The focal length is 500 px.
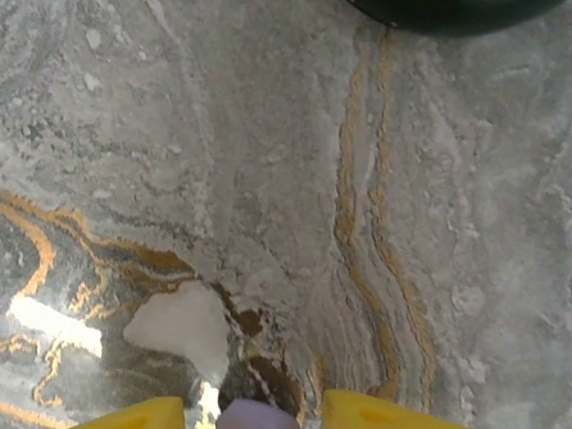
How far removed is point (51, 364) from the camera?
94 mm

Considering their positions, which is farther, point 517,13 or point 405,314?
point 405,314

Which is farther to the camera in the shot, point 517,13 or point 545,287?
point 545,287

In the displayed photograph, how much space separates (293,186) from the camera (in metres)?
0.089

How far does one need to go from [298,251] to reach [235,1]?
0.044 metres

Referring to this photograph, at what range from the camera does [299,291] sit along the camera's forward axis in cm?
9.4

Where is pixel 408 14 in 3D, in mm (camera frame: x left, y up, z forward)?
(-17, 28, 71)

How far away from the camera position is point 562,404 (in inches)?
4.11

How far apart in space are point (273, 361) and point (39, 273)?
0.156ft

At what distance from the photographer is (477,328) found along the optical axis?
9.9 cm

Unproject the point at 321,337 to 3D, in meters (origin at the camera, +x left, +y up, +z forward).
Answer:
(-0.007, -0.024, 0.097)

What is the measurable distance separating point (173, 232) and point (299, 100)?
3.2 centimetres

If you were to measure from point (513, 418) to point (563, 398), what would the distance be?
1.1cm

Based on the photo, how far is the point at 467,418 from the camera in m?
0.104

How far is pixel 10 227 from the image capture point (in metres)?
0.086

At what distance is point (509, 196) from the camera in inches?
3.64

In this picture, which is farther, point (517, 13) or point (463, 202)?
point (463, 202)

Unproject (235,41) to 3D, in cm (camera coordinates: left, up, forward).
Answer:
(0.8, 2.8, 8.2)

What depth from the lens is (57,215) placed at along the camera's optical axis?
0.284ft

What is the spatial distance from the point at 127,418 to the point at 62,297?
0.027m
